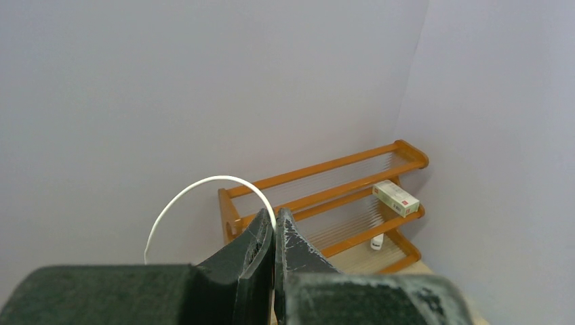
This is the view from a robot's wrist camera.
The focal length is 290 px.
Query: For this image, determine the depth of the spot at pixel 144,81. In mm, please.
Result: 436 millimeters
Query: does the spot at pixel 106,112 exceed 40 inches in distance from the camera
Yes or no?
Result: no
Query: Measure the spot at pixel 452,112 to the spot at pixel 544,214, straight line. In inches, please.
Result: 10.9 inches
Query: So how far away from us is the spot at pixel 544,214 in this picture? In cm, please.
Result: 57.3 centimeters
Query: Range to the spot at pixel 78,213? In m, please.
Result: 0.497 meters
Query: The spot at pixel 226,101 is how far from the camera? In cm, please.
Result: 52.1 centimeters
